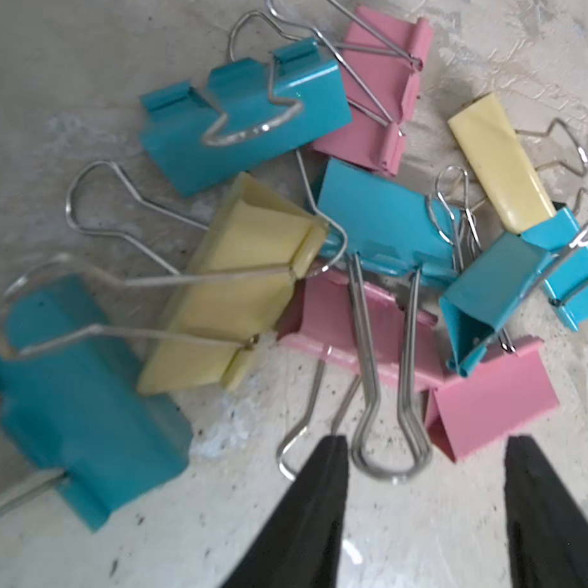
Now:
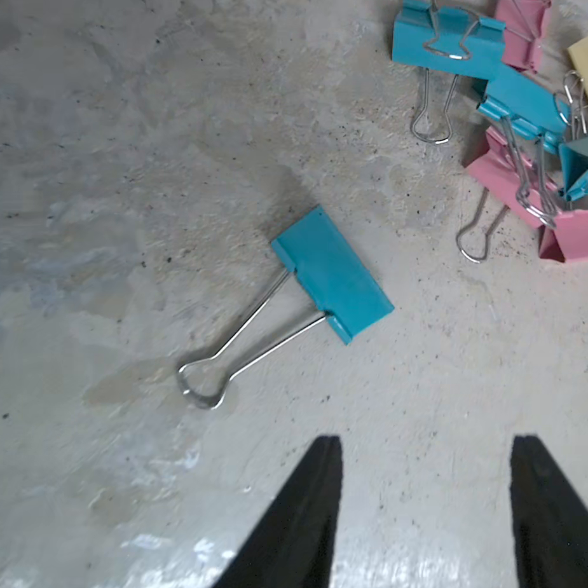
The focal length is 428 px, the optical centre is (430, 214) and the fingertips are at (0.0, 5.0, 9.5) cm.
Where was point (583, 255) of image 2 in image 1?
[486, 446]
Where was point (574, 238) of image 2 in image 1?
[468, 417]
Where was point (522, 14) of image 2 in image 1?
[373, 85]
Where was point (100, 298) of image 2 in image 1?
out of view
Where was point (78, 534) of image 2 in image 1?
out of view
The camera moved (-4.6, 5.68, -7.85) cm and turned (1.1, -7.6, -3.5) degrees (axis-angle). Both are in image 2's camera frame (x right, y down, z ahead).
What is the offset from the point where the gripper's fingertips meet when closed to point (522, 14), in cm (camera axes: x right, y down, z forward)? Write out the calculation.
In image 1: (373, 85)
Lens distortion: small
Without the rotation = (373, 85) rotated by (-1.1, 7.6, 3.5) degrees = (438, 93)
Parallax in x = 438 − 522 = -84 px
Pixels from centre = 438 − 430 = 8 px
Depth = (focal length × move right − pixels from centre × move ahead) ÷ parallax = (428 × (-4.6) − 8 × (-7.85)) ÷ (-84) = (-1968.8 − (-62.8)) ÷ (-84) = -1906 ÷ (-84) = 22.7 cm
Right of the camera ≈ 4.9 cm
Down from the camera ≈ -9.9 cm
Offset = (right, down, depth) − fingertips = (4.9, -9.9, 22.7) − (0.0, 5.0, 9.5) = (4.9, -14.9, 13.2) cm
Between the fingers? no
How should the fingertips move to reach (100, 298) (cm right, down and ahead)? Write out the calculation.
In image 1: out of view, so can't triangulate
Depth by eye ≈ 15.0 cm
Right of the camera = (x − centre x) × depth ÷ focal length = (100 − 430) × 15.0 ÷ 428 = -11.6 cm
Down from the camera = (y − centre y) × depth ÷ focal length = (298 − 214) × 15.0 ÷ 428 = 2.9 cm
Offset = (right, down, depth) − fingertips = (-11.6, 2.9, 15.0) − (0.0, 5.0, 9.5) = (-11.6, -2.1, 5.5) cm
Between the fingers? no
